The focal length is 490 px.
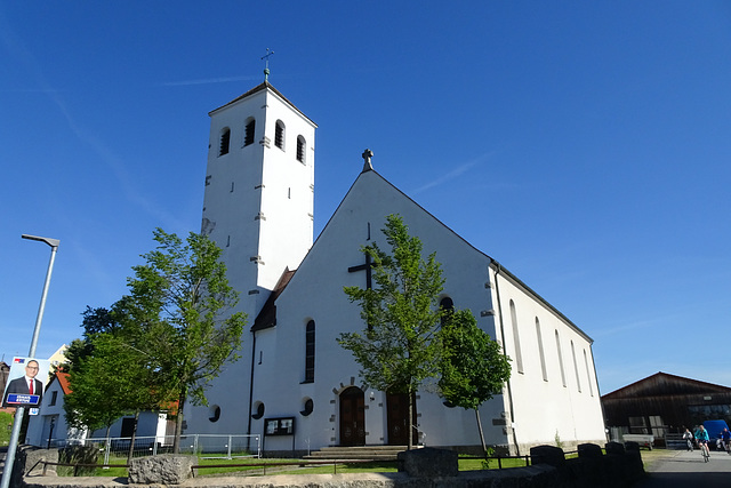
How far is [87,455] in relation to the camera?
14406 millimetres

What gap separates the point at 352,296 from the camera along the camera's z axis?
19531 millimetres

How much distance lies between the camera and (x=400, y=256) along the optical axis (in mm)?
17766

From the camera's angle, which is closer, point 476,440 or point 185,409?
point 476,440

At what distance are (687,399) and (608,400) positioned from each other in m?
6.87

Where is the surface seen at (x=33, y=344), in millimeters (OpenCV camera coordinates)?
(-8463, 2564, 12523)

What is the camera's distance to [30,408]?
40.2 ft

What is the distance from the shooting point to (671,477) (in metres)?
16.1

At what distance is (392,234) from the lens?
18672 millimetres

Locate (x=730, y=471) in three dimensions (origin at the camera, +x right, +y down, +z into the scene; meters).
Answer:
(12.67, 7.89, 17.05)

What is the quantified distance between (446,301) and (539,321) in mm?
8642

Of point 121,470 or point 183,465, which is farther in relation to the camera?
point 121,470

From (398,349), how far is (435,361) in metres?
1.40

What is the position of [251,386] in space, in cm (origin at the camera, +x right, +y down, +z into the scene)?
(-599, 752, 2586)

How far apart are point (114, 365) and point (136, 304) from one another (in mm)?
2228

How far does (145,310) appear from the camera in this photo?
59.0ft

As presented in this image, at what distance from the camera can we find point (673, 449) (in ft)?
117

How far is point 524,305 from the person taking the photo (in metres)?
24.9

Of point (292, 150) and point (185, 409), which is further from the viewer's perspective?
point (292, 150)

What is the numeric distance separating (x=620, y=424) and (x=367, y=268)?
38.0 metres

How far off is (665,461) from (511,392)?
10.5m

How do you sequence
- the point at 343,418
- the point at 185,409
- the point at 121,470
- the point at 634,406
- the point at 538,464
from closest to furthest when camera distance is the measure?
1. the point at 538,464
2. the point at 121,470
3. the point at 343,418
4. the point at 185,409
5. the point at 634,406

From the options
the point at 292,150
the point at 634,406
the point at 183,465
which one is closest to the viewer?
the point at 183,465
